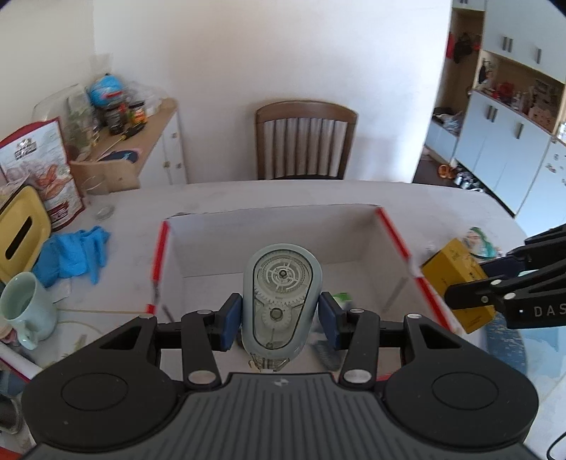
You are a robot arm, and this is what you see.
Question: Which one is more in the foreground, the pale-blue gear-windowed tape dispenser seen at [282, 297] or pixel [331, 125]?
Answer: pale-blue gear-windowed tape dispenser seen at [282, 297]

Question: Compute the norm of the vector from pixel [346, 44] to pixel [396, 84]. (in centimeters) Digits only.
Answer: 32.5

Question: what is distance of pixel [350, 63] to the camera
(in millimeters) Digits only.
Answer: 942

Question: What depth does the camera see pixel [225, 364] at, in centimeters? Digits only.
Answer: 27.2

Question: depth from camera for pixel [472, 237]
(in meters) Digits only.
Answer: 0.392

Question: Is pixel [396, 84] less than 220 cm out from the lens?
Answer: Yes

